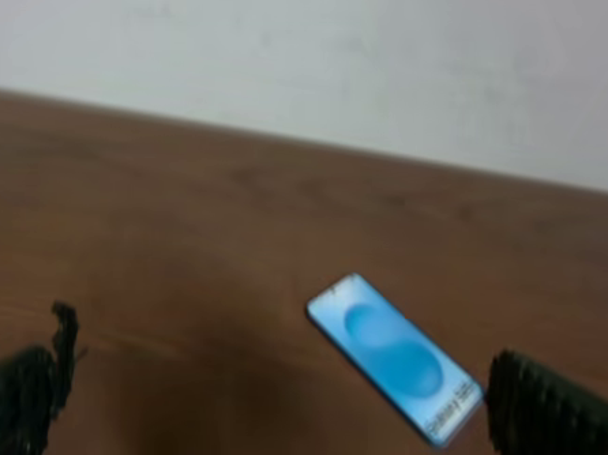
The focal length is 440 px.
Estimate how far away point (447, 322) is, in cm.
43.1
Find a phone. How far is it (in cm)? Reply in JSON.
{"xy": [432, 391], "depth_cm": 36.9}
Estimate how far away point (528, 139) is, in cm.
60.7
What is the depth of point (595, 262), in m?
0.534
